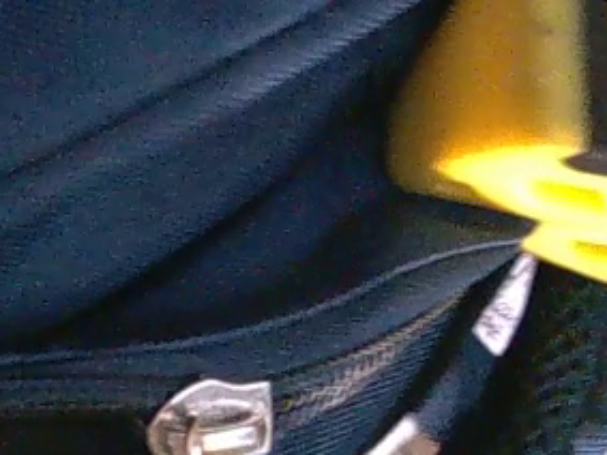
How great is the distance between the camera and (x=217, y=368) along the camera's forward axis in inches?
3.60

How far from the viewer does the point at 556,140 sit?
0.094m

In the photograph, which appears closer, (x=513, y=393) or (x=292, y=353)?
(x=292, y=353)

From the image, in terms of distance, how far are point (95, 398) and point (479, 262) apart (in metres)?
0.055

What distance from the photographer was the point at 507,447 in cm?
11.9

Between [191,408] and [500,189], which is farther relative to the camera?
[500,189]

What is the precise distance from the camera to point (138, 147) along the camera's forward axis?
90mm

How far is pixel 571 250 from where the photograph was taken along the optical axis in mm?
119

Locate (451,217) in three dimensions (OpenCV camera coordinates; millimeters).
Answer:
(19, -1, 116)

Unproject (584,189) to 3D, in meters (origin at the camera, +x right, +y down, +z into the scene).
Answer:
(0.031, -0.004, 0.100)

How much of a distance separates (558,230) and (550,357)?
2.2cm

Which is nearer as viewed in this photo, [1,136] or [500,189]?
[1,136]

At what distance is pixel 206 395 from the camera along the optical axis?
87 mm

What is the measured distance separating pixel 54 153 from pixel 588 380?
8.1 centimetres

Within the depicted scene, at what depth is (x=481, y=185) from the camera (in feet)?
0.354

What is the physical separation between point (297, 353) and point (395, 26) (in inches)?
1.66

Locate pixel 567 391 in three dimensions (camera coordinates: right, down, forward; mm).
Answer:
(37, 23, 122)

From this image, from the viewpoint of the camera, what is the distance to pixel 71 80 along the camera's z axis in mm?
86

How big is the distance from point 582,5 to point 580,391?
53mm

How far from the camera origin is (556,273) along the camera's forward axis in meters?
0.134
